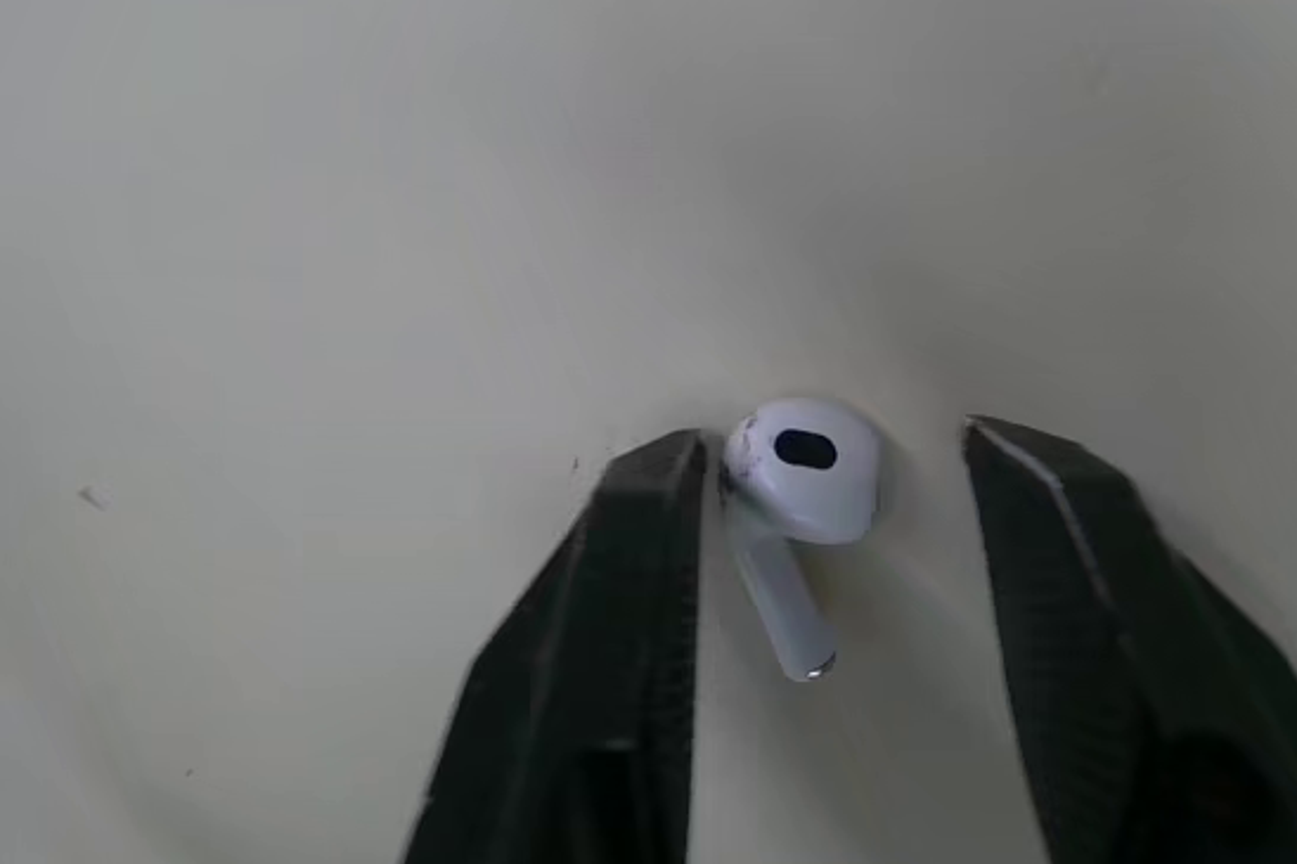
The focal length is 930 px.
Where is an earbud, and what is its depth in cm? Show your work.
Position in the image: (801, 460)
Endpoints: (785, 670), (806, 401)
Size in pixels = √((806 - 785)² + (670 - 401)²) = 270 px
True size ≈ 2.9 cm
Depth = focal length × true size / size in pixels = 930 × 2.9 / 270 = 10.0 cm
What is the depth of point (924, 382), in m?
0.102
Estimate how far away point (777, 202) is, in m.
0.101
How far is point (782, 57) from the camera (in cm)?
9.9
